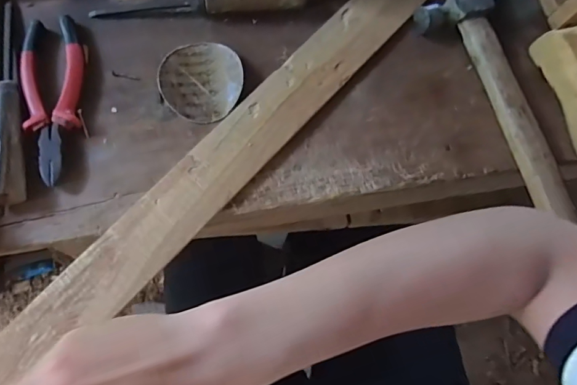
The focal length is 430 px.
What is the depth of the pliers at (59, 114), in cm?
44.3
